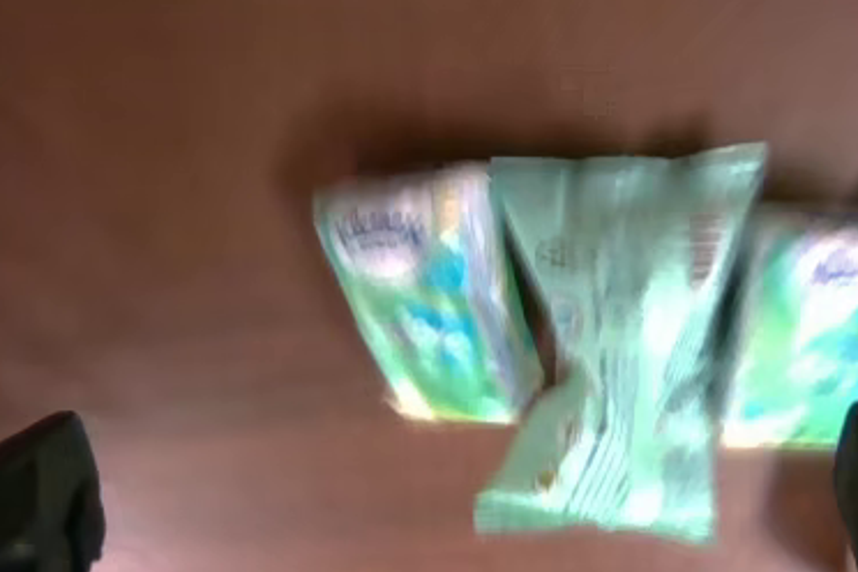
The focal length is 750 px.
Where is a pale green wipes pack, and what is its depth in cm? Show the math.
Position in the image: (623, 222)
Opposite edges: (611, 528), (628, 157)
Span in the image = sqrt((628 - 611)^2 + (528 - 157)^2) = 371 px
Physical span ≈ 11.2 cm
Depth = focal length * physical span / span in the image = 750 * 11.2 / 371 = 22.6 cm
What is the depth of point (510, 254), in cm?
22.6
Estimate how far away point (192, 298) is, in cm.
25.3
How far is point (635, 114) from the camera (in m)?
0.24
